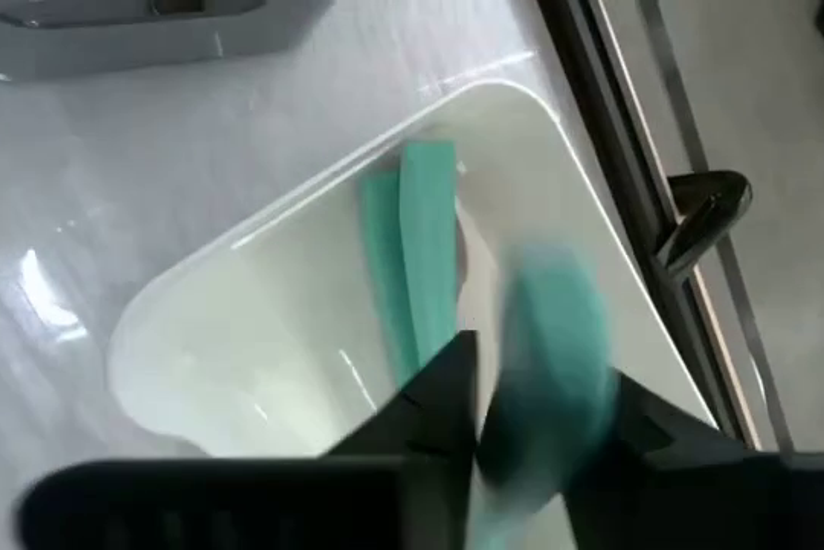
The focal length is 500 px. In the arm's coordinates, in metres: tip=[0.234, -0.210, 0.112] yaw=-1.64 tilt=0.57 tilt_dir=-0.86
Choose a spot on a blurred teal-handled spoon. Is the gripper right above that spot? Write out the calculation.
Blurred teal-handled spoon: at (554, 375)
Going straight down, the gripper lands at: (392, 326)
Offset right in the image ≈ -0.017 m, ignoring height (the point only appears right of the landing spot because of the viewpoint)
Offset up in the image ≈ 0.003 m
Image right, in the arm's axes = (cos(yaw), sin(yaw)) = (cos(-1.64), sin(-1.64)) = (-0.069, -0.998)
Image up, in the arm's axes = (-sin(yaw), cos(yaw)) = (0.998, -0.069)
Move = offset right × image right + offset up × image up = -0.017 × (-0.069, -0.998) + 0.003 × (0.998, -0.069) = (0.004, 0.017) m
New position = tip + move = (0.234, -0.210) + (0.004, 0.017) = (0.238, -0.193) m
Length of the move = √(0.004² + 0.017²) = 0.017 m
Lined up (within 0.02 m)? 0.017 < 0.02, so yes
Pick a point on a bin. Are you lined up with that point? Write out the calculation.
Bin: at (261, 327)
Going straight down, the gripper lands at: (392, 326)
Offset right in the image ≈ -0.049 m
Offset up in the image ≈ 0.000 m
Image right, in the arm's axes = (cos(yaw), sin(yaw)) = (cos(-1.64), sin(-1.64)) = (-0.069, -0.998)
Image up, in the arm's axes = (-sin(yaw), cos(yaw)) = (0.998, -0.069)
Move = offset right × image right + offset up × image up = -0.049 × (-0.069, -0.998) + 0.000 × (0.998, -0.069) = (0.003, 0.049) m
New position = tip + move = (0.234, -0.210) + (0.003, 0.049) = (0.237, -0.161) m
Length of the move = √(0.003² + 0.049²) = 0.049 m
Lined up (within 0.02 m)? 0.049 ≥ 0.02, so no
